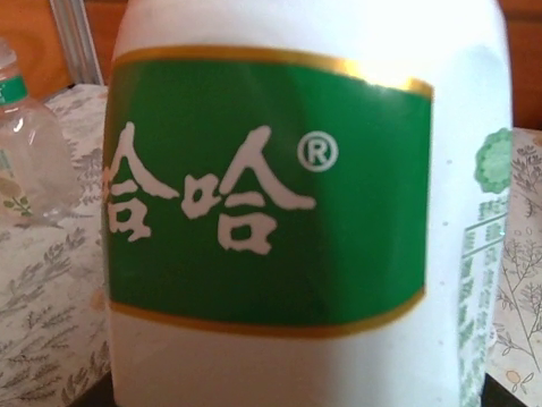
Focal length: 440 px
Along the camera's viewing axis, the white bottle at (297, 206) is 5.4 centimeters out.
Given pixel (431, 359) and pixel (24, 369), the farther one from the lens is pixel (24, 369).
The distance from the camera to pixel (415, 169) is 5.5 centimeters.
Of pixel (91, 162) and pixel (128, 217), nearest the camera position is pixel (128, 217).
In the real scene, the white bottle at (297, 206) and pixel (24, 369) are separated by 30.7 centimeters, point to point.
